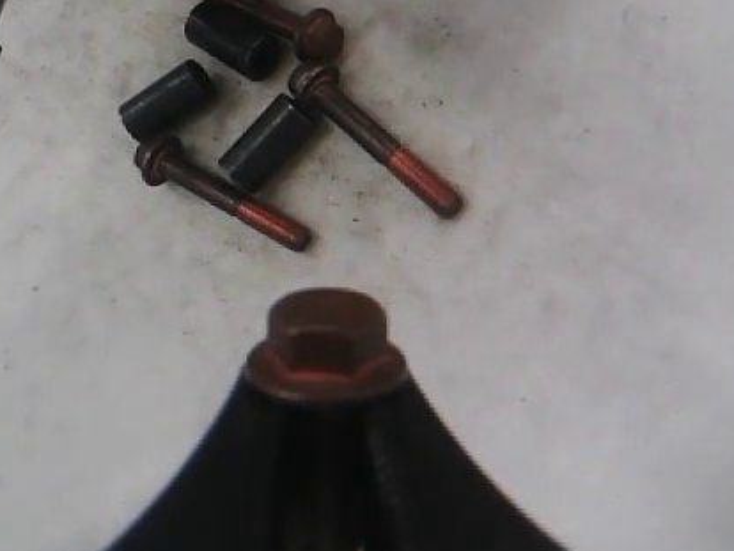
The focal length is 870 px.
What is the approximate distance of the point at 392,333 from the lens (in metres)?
0.286

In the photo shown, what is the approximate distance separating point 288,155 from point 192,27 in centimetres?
6.3

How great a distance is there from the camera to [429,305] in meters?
0.283

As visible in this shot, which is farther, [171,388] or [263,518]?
[171,388]

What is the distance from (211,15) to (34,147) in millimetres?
101

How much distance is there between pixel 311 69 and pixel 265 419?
0.688 feet

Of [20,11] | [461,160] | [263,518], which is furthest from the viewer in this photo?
[20,11]

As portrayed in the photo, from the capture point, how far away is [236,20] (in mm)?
306

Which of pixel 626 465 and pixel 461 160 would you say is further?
pixel 461 160

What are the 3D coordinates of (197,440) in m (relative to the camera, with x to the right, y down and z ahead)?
(-0.059, 0.057, 0.307)

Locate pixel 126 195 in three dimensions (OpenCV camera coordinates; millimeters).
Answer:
(-93, -31, 331)

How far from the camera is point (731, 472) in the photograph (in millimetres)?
247

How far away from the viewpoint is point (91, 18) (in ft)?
1.143

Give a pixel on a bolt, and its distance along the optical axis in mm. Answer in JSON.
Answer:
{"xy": [321, 348], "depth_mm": 105}

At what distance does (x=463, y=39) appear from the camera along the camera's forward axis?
288 mm

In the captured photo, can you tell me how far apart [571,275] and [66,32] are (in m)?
0.230

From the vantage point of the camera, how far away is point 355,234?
0.966ft

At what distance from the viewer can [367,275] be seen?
0.291m
